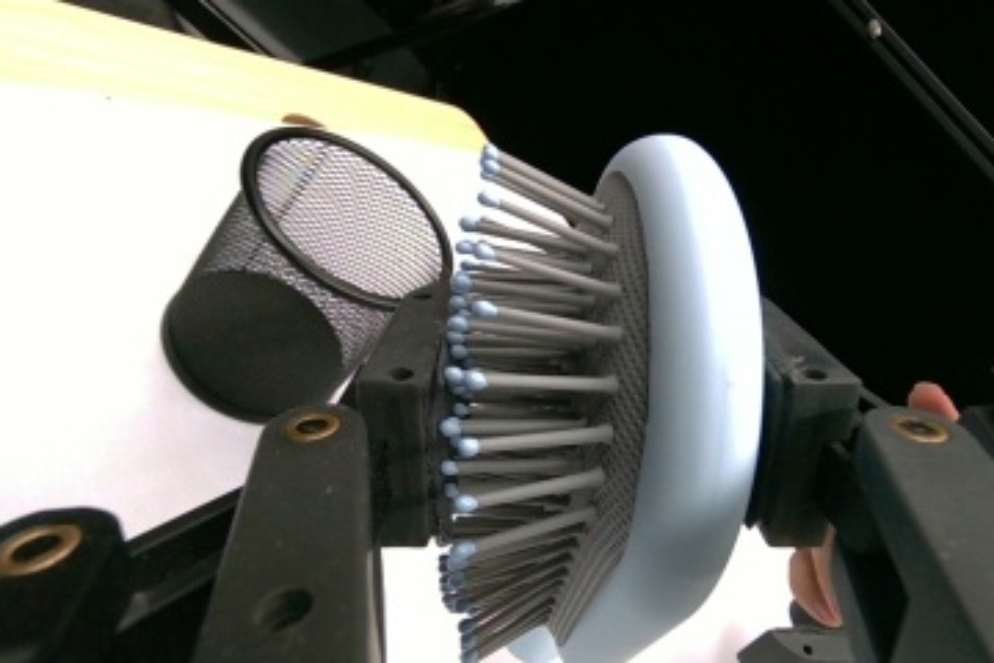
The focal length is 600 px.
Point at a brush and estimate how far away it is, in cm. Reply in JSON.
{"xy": [603, 377], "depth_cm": 8.9}
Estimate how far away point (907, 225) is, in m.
0.992
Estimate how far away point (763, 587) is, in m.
0.475
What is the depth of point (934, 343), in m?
0.990
